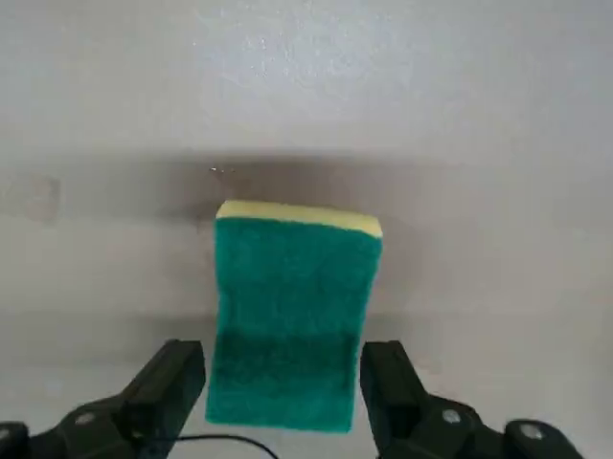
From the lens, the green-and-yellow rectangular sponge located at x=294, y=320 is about 153 mm away.
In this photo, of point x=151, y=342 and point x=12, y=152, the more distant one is point x=151, y=342.
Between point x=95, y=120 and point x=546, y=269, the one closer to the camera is point x=95, y=120.
